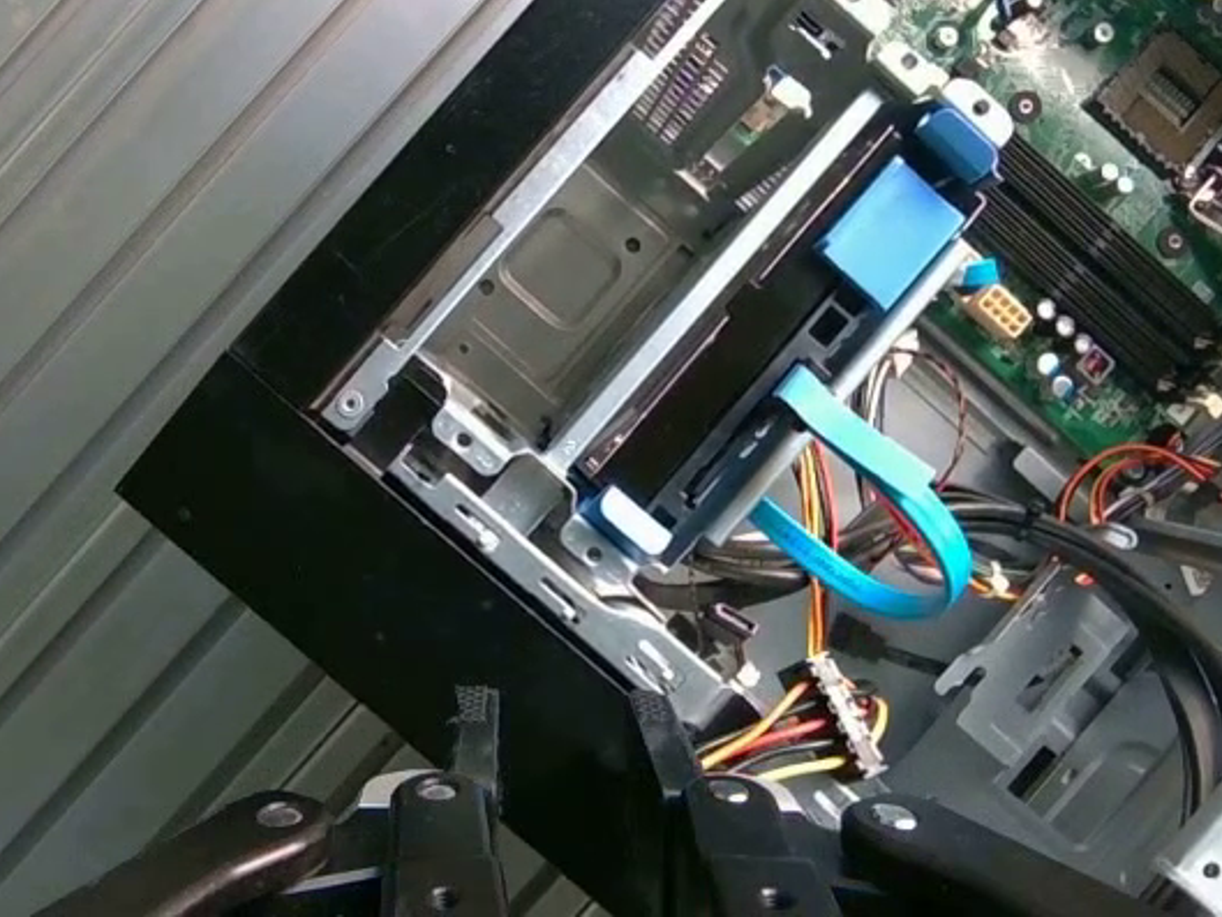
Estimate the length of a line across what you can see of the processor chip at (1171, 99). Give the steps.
Real size ≈ 4.1 cm
Endpoints: (1130, 141), (1208, 63)
Size in the image = sqrt((1208 - 1130)^2 + (141 - 63)^2) = 110 px
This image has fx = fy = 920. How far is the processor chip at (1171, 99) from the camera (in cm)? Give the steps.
Distance from the camera = focal length * real size / size in the image = 920 * 4.1 / 110 = 34.3 cm
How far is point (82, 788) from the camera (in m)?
0.35
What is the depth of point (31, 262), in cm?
34.7
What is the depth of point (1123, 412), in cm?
33.6
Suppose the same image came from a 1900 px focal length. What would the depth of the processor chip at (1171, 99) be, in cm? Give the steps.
Distance from the camera = focal length * real size / size in the image = 1900 * 4.1 / 110 = 70.8 cm
